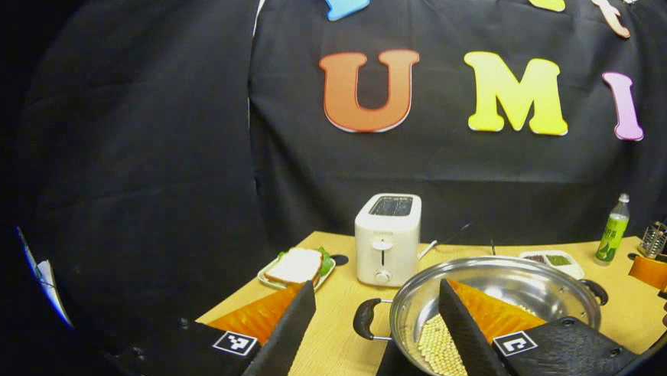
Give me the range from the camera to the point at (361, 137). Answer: 701 mm
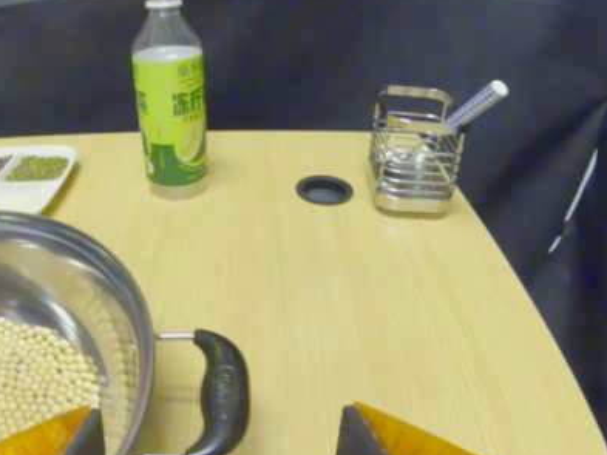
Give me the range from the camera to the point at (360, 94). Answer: 732 mm
